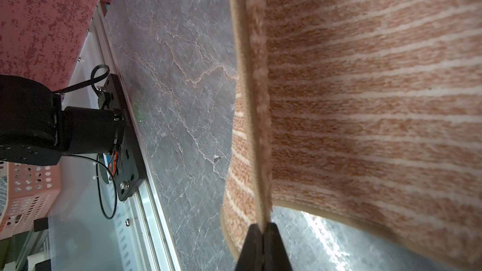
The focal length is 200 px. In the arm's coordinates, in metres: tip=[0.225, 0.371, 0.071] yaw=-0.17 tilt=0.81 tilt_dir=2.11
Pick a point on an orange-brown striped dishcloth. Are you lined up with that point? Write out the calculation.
Orange-brown striped dishcloth: at (383, 45)
Where the gripper would land if it went straight down: (305, 208)
Error right in the image ≈ 0.053 m
Error up in the image ≈ 0.096 m
Image right, in the arm's axes = (cos(yaw), sin(yaw)) = (cos(-0.17), sin(-0.17)) = (0.986, -0.169)
Image up, in the arm's axes = (-sin(yaw), cos(yaw)) = (0.169, 0.986)
Move = error right × image right + error up × image up = 0.053 × (0.986, -0.169) + 0.096 × (0.169, 0.986) = (0.068, 0.086) m
Goal = tip + move = (0.225, 0.371) + (0.068, 0.086) = (0.293, 0.457) m
Length of the move = √(0.068² + 0.086²) = 0.110 m
Lined up (within 0.02 m)? 0.110 ≥ 0.02, so no
